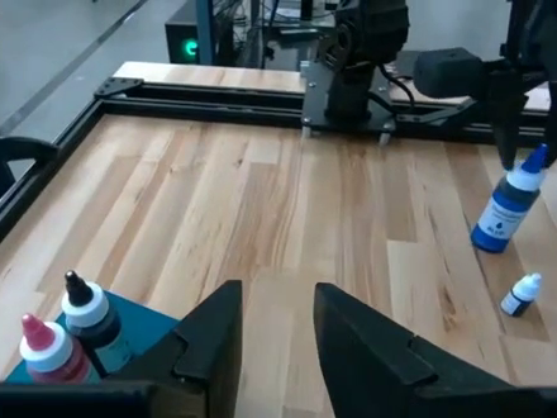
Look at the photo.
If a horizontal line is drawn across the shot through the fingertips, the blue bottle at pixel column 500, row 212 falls above it.
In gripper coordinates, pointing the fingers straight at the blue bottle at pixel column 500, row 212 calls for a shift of 23 centimetres right and 6 centimetres down.
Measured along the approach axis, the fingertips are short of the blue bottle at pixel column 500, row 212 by 27 centimetres.
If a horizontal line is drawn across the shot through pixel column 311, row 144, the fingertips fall below it.
